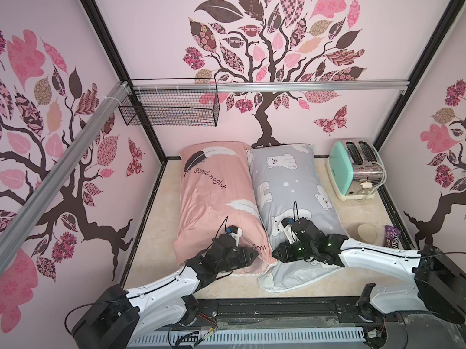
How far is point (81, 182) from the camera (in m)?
0.699
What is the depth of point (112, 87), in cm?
85.7
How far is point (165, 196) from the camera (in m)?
1.076
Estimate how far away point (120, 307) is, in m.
0.460
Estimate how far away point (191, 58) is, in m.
0.870
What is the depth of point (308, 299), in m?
0.785
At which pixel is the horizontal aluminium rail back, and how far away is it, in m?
(178, 86), 0.927 m
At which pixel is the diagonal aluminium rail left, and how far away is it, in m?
(120, 92), 0.846 m
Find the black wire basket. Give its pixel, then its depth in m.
(186, 103), 0.980 m
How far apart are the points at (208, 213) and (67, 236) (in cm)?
42.4
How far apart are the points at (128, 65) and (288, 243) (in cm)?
93.1
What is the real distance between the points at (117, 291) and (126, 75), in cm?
81.5
